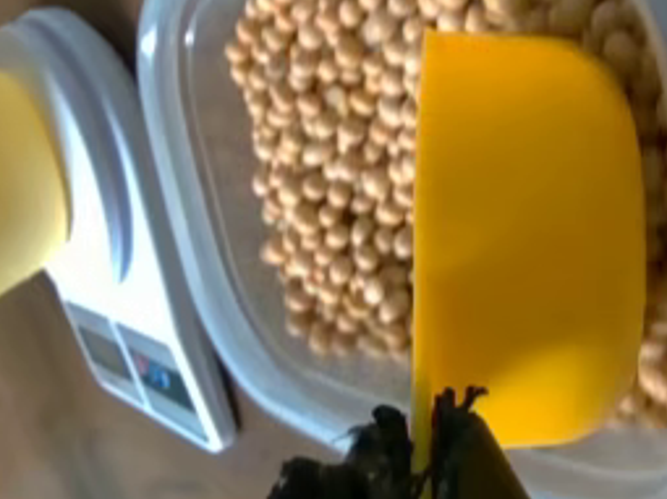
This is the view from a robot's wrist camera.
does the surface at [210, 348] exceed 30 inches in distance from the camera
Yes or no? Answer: No.
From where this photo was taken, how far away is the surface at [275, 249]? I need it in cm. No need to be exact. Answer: Approx. 23 centimetres.
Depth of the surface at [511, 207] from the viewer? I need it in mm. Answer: Approx. 109 millimetres.
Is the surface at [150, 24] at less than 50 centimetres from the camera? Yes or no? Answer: Yes.
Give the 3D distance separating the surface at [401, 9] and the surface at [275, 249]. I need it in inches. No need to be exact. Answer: Approx. 3 inches.
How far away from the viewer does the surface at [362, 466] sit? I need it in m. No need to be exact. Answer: Approx. 0.08 metres.
